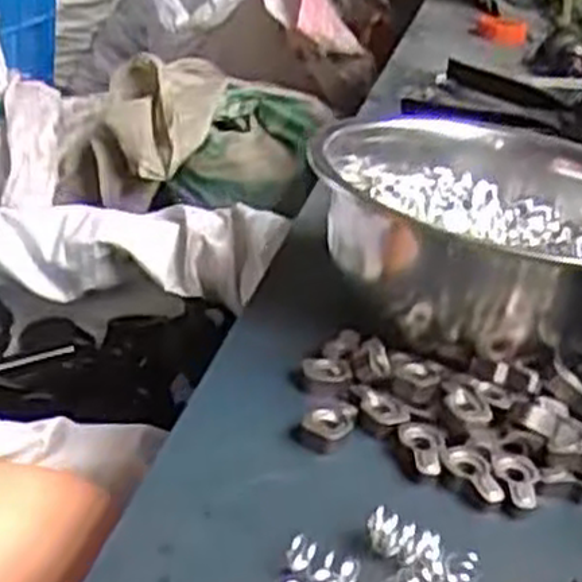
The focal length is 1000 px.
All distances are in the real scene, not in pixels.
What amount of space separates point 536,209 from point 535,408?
17.9cm

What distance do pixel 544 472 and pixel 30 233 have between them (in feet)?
1.661

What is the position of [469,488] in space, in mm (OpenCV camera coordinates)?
(65, 71, 356)

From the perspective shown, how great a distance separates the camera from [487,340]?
419mm

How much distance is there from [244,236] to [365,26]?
99.5cm

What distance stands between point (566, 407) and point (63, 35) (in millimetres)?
2158

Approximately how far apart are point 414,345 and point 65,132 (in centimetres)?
120.1

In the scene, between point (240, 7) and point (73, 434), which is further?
point (240, 7)

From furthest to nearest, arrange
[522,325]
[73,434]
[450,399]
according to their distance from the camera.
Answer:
[73,434], [522,325], [450,399]

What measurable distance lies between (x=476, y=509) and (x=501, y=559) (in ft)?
0.087

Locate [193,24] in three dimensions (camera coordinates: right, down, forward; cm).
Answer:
(-15.5, -41.7, 161.9)

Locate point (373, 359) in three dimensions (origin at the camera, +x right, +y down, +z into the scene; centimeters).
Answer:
(3.5, 2.9, 41.6)

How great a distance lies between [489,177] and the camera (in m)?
0.529

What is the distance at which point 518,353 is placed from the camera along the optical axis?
419 millimetres

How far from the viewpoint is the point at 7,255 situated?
760mm

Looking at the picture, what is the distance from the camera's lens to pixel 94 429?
1.654ft

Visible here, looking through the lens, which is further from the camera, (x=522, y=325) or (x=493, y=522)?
(x=522, y=325)

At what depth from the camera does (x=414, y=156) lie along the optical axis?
0.533m

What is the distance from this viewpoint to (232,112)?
1.424 m

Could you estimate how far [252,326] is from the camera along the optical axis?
45.3 centimetres

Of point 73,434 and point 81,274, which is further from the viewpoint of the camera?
point 81,274

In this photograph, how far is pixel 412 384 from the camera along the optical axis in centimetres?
39.7

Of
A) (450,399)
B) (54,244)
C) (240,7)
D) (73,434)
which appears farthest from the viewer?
(240,7)
